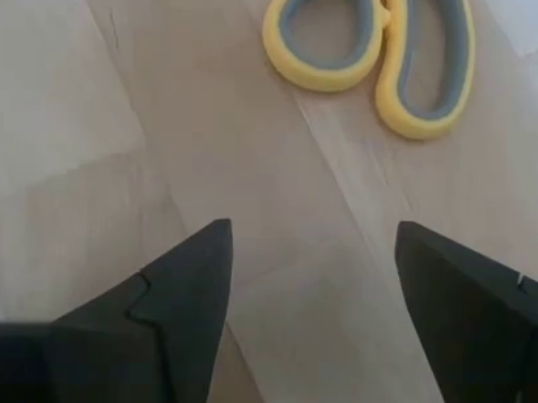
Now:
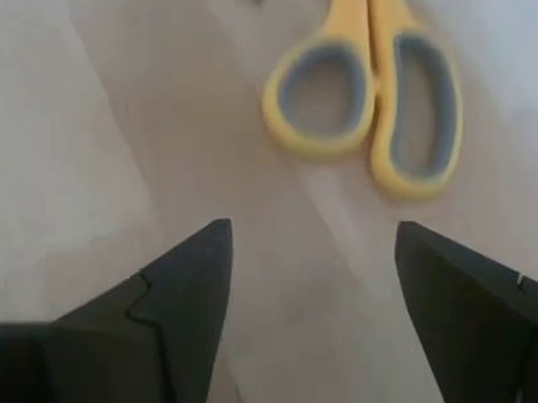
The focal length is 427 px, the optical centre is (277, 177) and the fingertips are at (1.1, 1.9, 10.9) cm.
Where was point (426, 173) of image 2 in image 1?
[434, 111]
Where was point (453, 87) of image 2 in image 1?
[466, 23]
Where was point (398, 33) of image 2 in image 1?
out of view
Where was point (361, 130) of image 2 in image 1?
[368, 64]
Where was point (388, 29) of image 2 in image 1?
out of view
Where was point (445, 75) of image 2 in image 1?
[458, 10]
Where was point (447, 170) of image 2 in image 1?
[455, 109]
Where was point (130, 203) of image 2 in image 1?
[120, 132]
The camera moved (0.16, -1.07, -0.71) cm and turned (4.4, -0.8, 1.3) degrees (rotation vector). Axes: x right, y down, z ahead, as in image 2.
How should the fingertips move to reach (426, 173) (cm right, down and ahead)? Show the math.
In image 1: (434, 111)
Lens distortion: small
Corrected for the turn = (434, 111) rotated by (-4.4, 0.8, -1.3) degrees = (438, 140)
Disparity in y = 140 − 173 = -33 px
Pixels from centre = 140 − 177 = -37 px
Depth = (focal length × move down − pixels from centre × move ahead) / disparity = (427 × (-1.07) − (-37) × (-0.71)) / (-33) = (-456.89 − 26.27) / (-33) = -483.16 / (-33) = 14.6 cm
Right of the camera = (x − centre x) × depth / focal length = (426 − 277) × 14.6 / 427 = 5.1 cm
Down from the camera = (y − centre y) × depth / focal length = (173 − 177) × 14.6 / 427 = -0.1 cm
Offset = (right, down, depth) − fingertips = (5.1, -0.1, 14.6) − (1.1, 1.9, 10.9) = (4.0, -2.0, 3.7) cm
Between the fingers? no
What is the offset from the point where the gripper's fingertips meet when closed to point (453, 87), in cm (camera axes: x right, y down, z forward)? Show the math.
In image 1: (466, 23)
Lens distortion: small
Corrected for the turn = (466, 23) rotated by (-4.4, 0.8, -1.3) degrees = (465, 54)
Disparity in y = 54 − 87 = -33 px
Pixels from centre = 54 − 177 = -123 px
Depth = (focal length × move down − pixels from centre × move ahead) / disparity = (427 × (-1.07) − (-123) × (-0.71)) / (-33) = (-456.89 − 87.33) / (-33) = -544.22 / (-33) = 16.5 cm
Right of the camera = (x − centre x) × depth / focal length = (453 − 277) × 16.5 / 427 = 6.8 cm
Down from the camera = (y − centre y) × depth / focal length = (87 − 177) × 16.5 / 427 = -3.5 cm
Offset = (right, down, depth) − fingertips = (6.8, -3.5, 16.5) − (1.1, 1.9, 10.9) = (5.7, -5.4, 5.6) cm
Between the fingers? no
